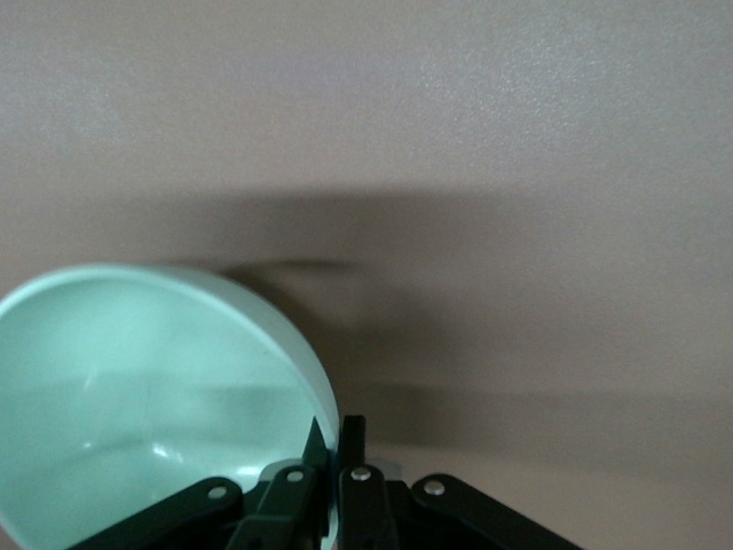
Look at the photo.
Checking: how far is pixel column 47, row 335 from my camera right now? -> 15.6 cm
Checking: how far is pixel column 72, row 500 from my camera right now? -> 16.5 cm
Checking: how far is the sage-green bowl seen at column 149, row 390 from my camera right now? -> 18.6 cm
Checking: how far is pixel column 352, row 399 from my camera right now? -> 18.9 cm
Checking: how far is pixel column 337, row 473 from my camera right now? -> 13.6 cm
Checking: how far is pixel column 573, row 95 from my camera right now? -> 14.9 cm
